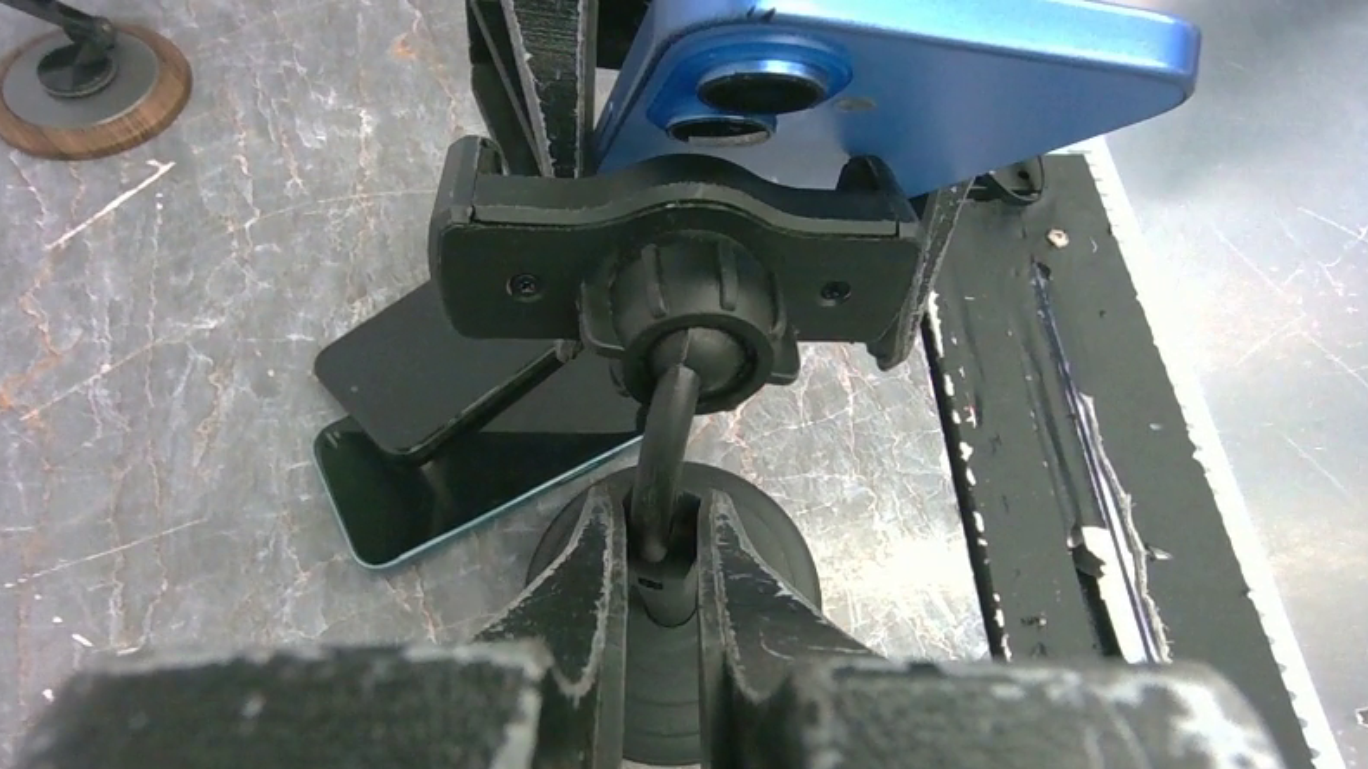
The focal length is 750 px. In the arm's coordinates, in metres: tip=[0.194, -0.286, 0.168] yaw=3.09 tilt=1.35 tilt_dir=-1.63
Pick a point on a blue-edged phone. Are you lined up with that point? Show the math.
Blue-edged phone: pixel (952, 87)
Where the gripper would land if lowered vertically: (676, 510)
Gap right in the picture: about 0.033 m
Gap up in the picture: about 0.026 m
Picture right, in the arm's axes = (cos(yaw), sin(yaw)) = (cos(3.09), sin(3.09)) = (-0.999, 0.052)
Picture up, in the arm's axes = (-sin(yaw), cos(yaw)) = (-0.052, -0.999)
Move = gap right * picture right + gap up * picture up = 0.033 * (-0.999, 0.052) + 0.026 * (-0.052, -0.999) = (-0.034, -0.024) m
New position = tip + move = (0.194, -0.286) + (-0.034, -0.024) = (0.160, -0.310) m
Length of the move = sqrt((-0.034)^2 + (-0.024)^2) = 0.042 m
Lined up (within 0.02 m)? 0.042 >= 0.02, so no
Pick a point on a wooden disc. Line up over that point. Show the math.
Wooden disc: pixel (101, 139)
Where the gripper would land if lowered vertically: (676, 510)
Gap right in the picture: about -0.281 m
Gap up in the picture: about 0.239 m
Picture right, in the arm's axes = (cos(yaw), sin(yaw)) = (cos(3.09), sin(3.09)) = (-0.999, 0.052)
Picture up, in the arm's axes = (-sin(yaw), cos(yaw)) = (-0.052, -0.999)
Move = gap right * picture right + gap up * picture up = -0.281 * (-0.999, 0.052) + 0.239 * (-0.052, -0.999) = (0.268, -0.253) m
New position = tip + move = (0.194, -0.286) + (0.268, -0.253) = (0.462, -0.539) m
Length of the move = sqrt(0.268^2 + (-0.253)^2) = 0.369 m
Already lined up (within 0.02 m)? 0.369 >= 0.02, so no
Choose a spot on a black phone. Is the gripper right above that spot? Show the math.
Black phone: pixel (483, 419)
Where the gripper would land if lowered vertically: (676, 510)
Gap right in the picture: about -0.079 m
Gap up in the picture: about 0.091 m
Picture right, in the arm's axes = (cos(yaw), sin(yaw)) = (cos(3.09), sin(3.09)) = (-0.999, 0.052)
Picture up, in the arm's axes = (-sin(yaw), cos(yaw)) = (-0.052, -0.999)
Move = gap right * picture right + gap up * picture up = -0.079 * (-0.999, 0.052) + 0.091 * (-0.052, -0.999) = (0.074, -0.095) m
New position = tip + move = (0.194, -0.286) + (0.074, -0.095) = (0.268, -0.381) m
Length of the move = sqrt(0.074^2 + (-0.095)^2) = 0.120 m
Lined up (within 0.02 m)? 0.120 >= 0.02, so no
